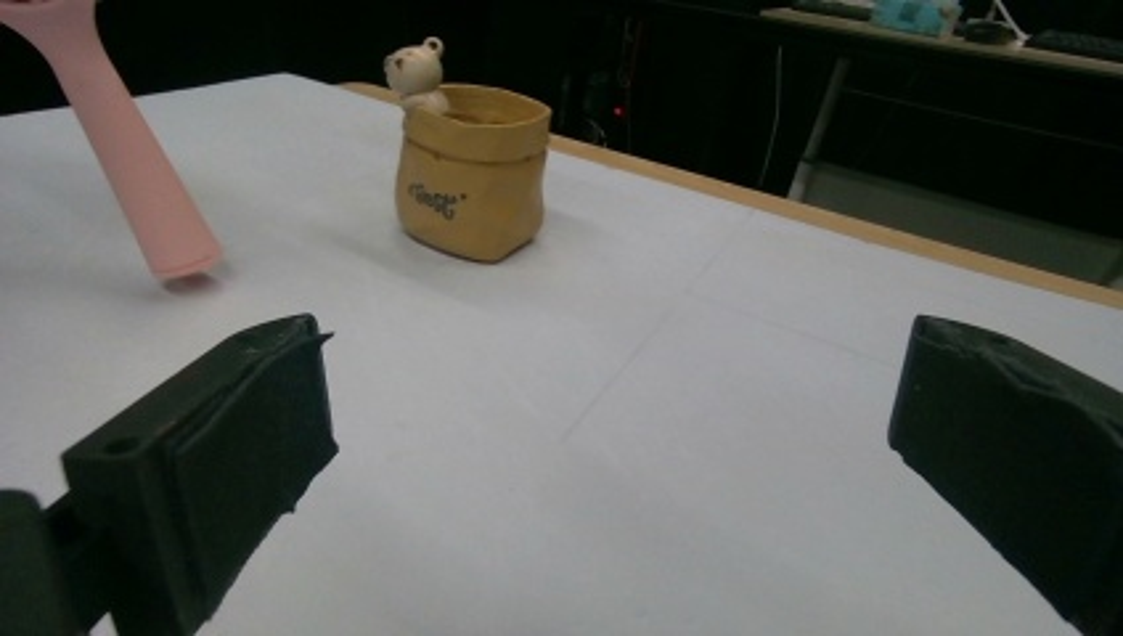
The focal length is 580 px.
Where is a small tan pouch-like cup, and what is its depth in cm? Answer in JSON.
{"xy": [472, 149], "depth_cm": 28.0}
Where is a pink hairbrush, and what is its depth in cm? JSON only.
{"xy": [131, 152], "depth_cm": 23.5}
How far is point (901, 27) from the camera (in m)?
1.066
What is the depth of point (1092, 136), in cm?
126.1
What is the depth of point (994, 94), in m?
1.328
